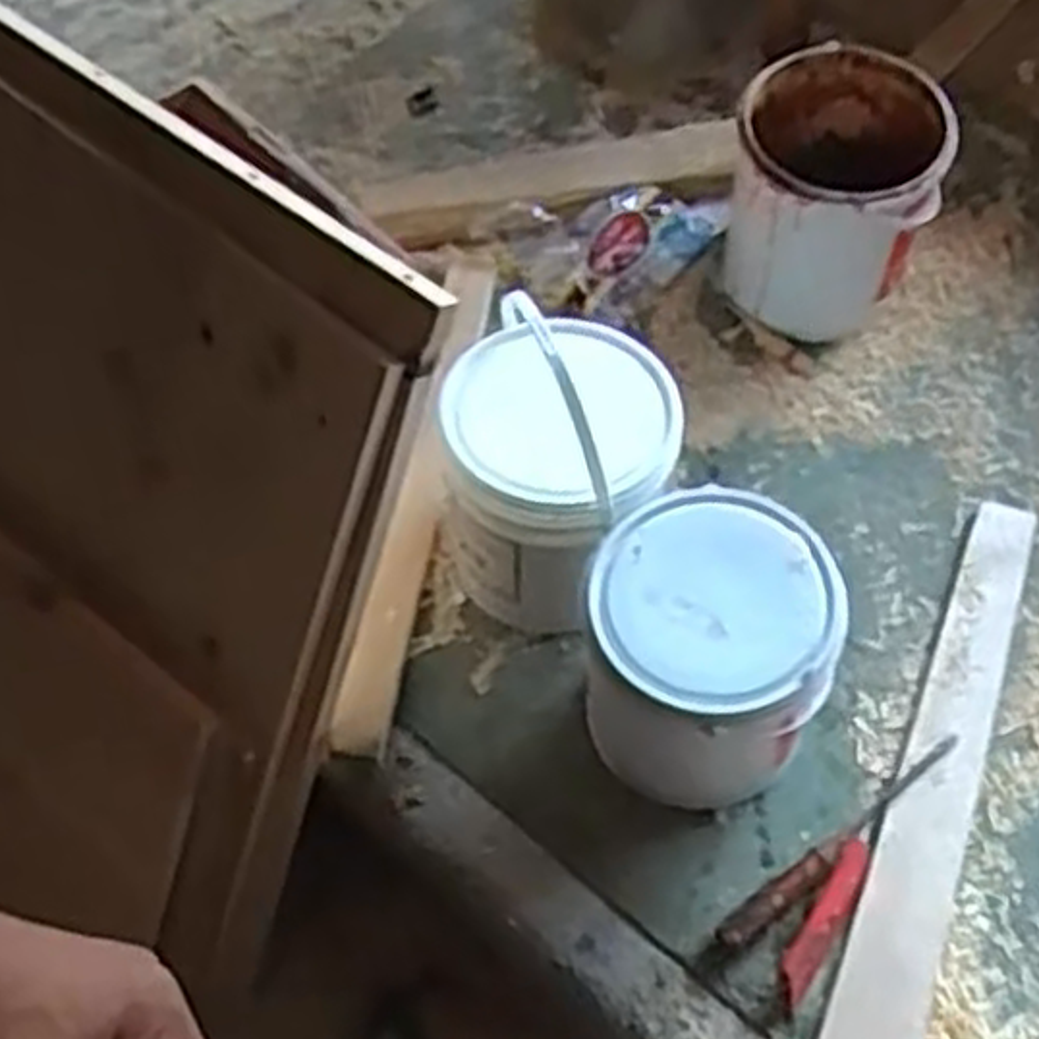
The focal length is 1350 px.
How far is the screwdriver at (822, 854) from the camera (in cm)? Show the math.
Edge pixels: (718, 950), (956, 735)
Real size parallel to the image plane ≈ 24.8 cm
Size in the image = √((956 − 718)² + (950 − 735)²) = 321 px
Distance from the camera = focal length × real size / size in the image = 1350 × 24.8 / 321 = 104.3 cm
